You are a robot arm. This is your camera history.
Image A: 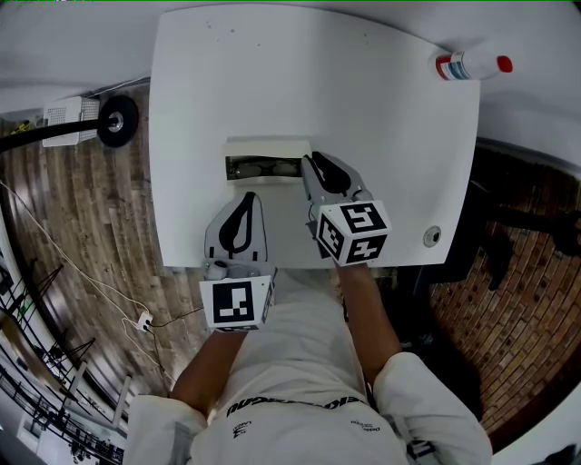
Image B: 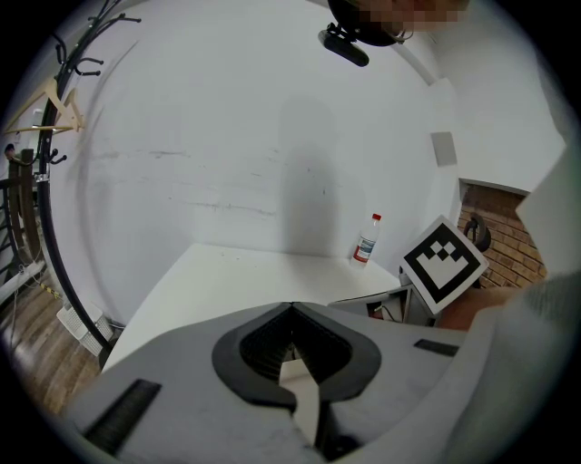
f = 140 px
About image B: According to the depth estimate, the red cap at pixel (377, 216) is 48.4cm from the camera.
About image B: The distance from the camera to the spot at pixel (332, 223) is 55.1cm.
